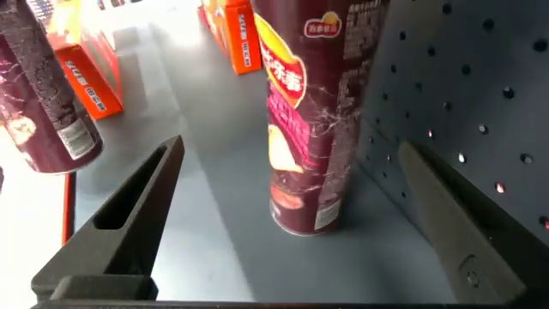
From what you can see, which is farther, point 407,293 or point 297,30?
point 407,293

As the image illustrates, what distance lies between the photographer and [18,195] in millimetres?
310

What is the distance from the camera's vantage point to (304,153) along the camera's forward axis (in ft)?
0.542

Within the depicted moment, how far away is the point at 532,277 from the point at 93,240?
0.338 feet

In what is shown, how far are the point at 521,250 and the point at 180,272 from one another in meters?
0.249

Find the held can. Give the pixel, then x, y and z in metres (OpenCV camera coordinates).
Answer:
(47, 94), at (-0.198, -0.051, 0.246)

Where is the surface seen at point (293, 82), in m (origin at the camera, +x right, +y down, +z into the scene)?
(0.010, -0.033, 0.134)

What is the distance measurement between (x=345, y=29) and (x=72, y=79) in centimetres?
35.5

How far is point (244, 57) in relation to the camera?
411 millimetres

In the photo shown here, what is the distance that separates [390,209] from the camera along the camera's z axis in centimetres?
27.5

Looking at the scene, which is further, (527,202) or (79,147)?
(79,147)

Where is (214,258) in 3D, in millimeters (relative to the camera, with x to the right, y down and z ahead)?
(-54, 98, 259)

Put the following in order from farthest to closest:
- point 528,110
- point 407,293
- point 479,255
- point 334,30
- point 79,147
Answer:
point 79,147 > point 407,293 > point 528,110 > point 334,30 > point 479,255

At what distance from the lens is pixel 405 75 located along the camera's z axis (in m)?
0.210

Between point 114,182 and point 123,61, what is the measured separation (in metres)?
0.293

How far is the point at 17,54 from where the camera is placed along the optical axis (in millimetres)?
221

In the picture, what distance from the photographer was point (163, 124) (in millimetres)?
390

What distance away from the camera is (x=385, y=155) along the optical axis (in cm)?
26.4
